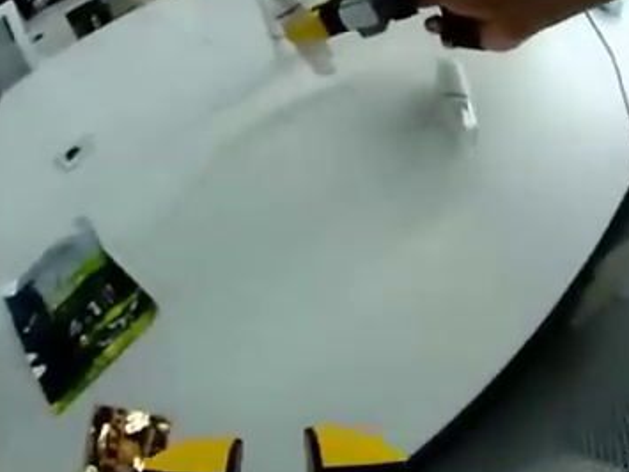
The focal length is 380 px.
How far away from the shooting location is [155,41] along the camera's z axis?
0.603m

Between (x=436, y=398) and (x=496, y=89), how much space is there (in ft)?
1.077

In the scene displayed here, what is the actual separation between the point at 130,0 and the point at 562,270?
4.550 m

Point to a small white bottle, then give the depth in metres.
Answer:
[458,102], 0.298 metres

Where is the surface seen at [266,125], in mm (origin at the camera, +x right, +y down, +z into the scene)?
(-45, -109, 356)

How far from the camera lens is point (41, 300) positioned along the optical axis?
0.836 ft

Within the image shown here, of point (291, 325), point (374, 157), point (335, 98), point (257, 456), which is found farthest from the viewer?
point (335, 98)

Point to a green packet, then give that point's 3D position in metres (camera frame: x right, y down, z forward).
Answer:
(80, 309), at (-0.179, 0.055, 0.245)

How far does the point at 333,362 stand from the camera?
0.678 feet

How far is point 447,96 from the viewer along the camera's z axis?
1.002ft

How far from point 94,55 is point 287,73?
0.544 meters

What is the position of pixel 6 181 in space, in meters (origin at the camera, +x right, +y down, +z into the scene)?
(-0.437, -0.087, 0.401)

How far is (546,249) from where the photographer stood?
232mm

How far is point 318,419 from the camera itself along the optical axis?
188mm

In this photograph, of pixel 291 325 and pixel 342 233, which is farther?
pixel 342 233

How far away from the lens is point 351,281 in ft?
0.781

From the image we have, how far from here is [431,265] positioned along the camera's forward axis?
9.35 inches

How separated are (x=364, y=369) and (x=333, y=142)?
0.653 ft

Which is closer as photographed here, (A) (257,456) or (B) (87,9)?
(A) (257,456)

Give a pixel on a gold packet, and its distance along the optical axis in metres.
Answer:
(126, 446), 0.183 metres
